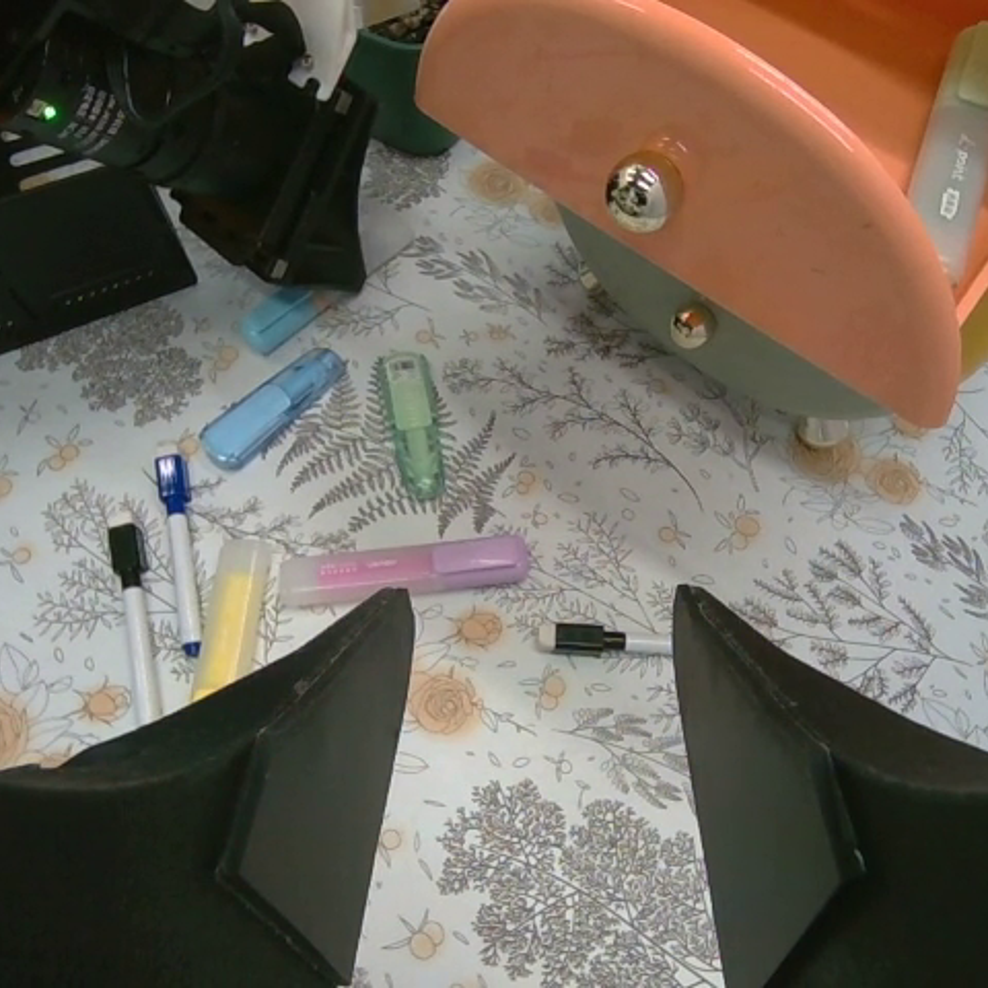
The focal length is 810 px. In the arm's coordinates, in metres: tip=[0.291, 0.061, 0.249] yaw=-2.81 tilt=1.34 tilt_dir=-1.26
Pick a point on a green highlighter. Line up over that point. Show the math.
Green highlighter: at (408, 381)
Spot straight below the gripper: (516, 786)
Error right in the image ≈ -0.062 m
Error up in the image ≈ 0.201 m
Image right, in the arm's axes = (cos(yaw), sin(yaw)) = (cos(-2.81), sin(-2.81)) = (-0.946, -0.326)
Image up, in the arm's axes = (-sin(yaw), cos(yaw)) = (0.326, -0.946)
Move = error right · image right + error up · image up = -0.062 · (-0.946, -0.326) + 0.201 · (0.326, -0.946) = (0.124, -0.170) m
New position = tip + move = (0.291, 0.061) + (0.124, -0.170) = (0.415, -0.109) m
Length of the move = √(0.124² + (-0.170)²) = 0.210 m
Lined up already (within 0.02 m)? 0.210 ≥ 0.02, so no
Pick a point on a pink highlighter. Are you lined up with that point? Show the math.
Pink highlighter: at (495, 560)
Spot straight below the gripper: (516, 786)
Error right in the image ≈ -0.013 m
Error up in the image ≈ 0.101 m
Image right, in the arm's axes = (cos(yaw), sin(yaw)) = (cos(-2.81), sin(-2.81)) = (-0.946, -0.326)
Image up, in the arm's axes = (-sin(yaw), cos(yaw)) = (0.326, -0.946)
Move = error right · image right + error up · image up = -0.013 · (-0.946, -0.326) + 0.101 · (0.326, -0.946) = (0.045, -0.091) m
New position = tip + move = (0.291, 0.061) + (0.045, -0.091) = (0.336, -0.030) m
Length of the move = √(0.045² + (-0.091)²) = 0.102 m
Lined up (within 0.02 m)? 0.102 ≥ 0.02, so no
